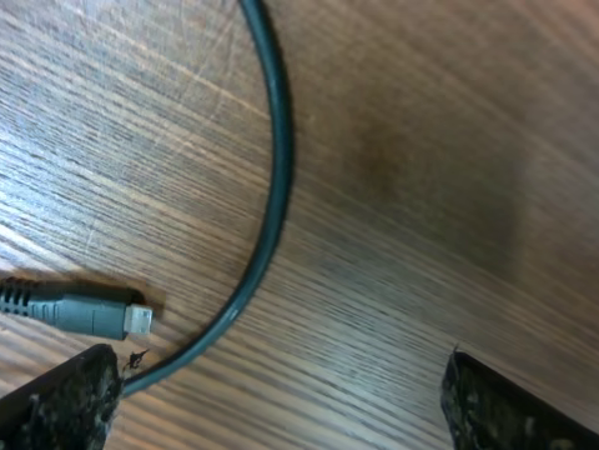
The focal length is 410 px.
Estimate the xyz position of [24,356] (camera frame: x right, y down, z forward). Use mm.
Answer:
(-92, 44, 131)

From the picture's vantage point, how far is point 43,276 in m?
0.12

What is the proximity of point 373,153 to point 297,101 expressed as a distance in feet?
0.08

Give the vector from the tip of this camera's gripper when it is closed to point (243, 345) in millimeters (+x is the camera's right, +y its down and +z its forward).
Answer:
(-15, 7, 41)

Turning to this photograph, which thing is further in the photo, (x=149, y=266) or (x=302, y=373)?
(x=302, y=373)

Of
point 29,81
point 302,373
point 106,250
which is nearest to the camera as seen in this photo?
point 29,81

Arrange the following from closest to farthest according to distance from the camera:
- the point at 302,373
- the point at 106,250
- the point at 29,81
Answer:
the point at 29,81 < the point at 106,250 < the point at 302,373

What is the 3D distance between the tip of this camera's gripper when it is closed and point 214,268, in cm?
4.1

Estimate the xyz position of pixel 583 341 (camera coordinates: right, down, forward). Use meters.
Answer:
(0.102, 0.042, 0.147)

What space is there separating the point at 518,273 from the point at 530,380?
5.0cm

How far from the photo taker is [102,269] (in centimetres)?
12.0

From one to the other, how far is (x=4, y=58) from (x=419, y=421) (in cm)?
17.7

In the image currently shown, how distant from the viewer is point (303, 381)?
0.14 metres

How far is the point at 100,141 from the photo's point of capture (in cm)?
10.4

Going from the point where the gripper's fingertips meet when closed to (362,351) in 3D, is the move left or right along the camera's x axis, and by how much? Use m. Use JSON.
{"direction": "right", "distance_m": 0.026}

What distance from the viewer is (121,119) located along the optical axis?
4.02 inches

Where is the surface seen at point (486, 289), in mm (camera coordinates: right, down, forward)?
(61, 21, 134)

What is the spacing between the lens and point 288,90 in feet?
0.34

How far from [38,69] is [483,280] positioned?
0.14m

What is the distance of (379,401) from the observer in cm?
15.2

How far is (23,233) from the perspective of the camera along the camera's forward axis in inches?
4.44

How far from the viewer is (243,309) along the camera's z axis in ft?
0.42

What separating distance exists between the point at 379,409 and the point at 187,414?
0.236 feet

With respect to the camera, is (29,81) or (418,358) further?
(418,358)

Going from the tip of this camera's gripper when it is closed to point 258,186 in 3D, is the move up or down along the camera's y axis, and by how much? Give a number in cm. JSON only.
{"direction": "up", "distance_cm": 4.5}

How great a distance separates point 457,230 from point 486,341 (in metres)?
0.05

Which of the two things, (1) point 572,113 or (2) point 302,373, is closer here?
(1) point 572,113
